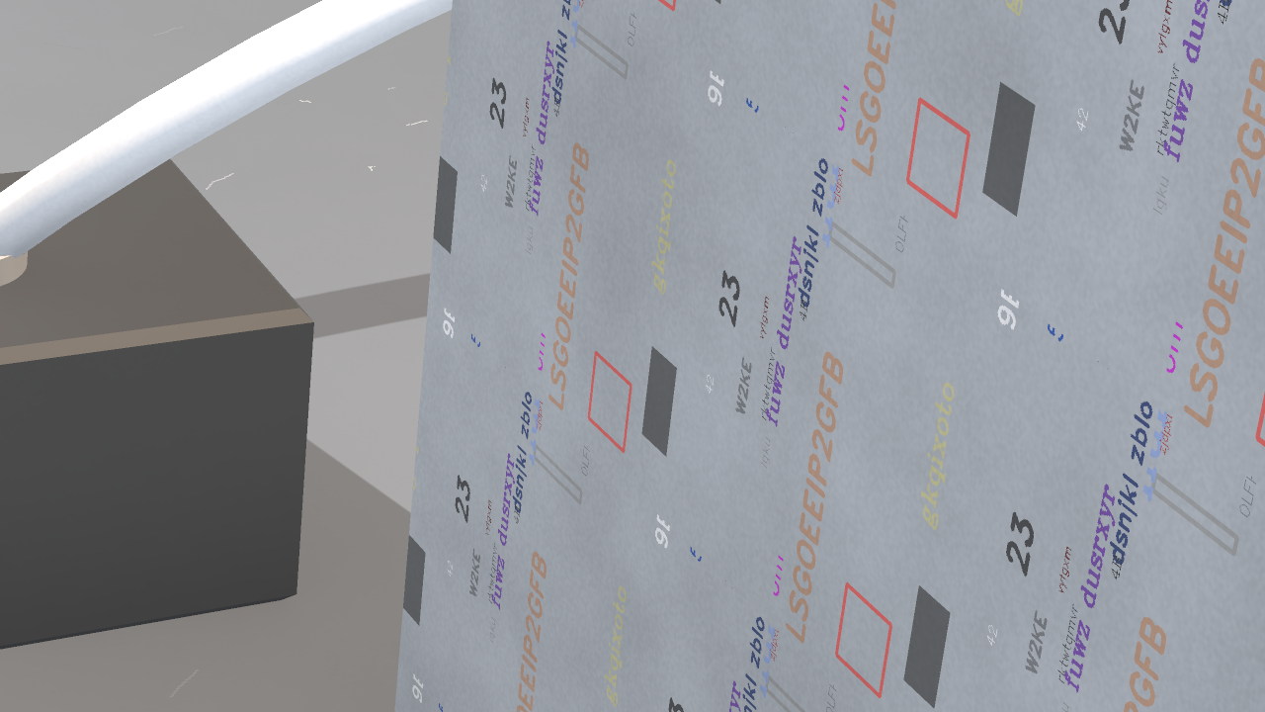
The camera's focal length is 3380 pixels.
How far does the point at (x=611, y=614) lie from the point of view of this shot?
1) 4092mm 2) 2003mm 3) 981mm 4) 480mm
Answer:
4) 480mm
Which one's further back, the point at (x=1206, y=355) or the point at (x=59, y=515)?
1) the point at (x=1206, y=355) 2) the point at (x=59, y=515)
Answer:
2) the point at (x=59, y=515)
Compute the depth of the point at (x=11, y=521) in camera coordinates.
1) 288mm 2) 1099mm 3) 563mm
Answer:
3) 563mm
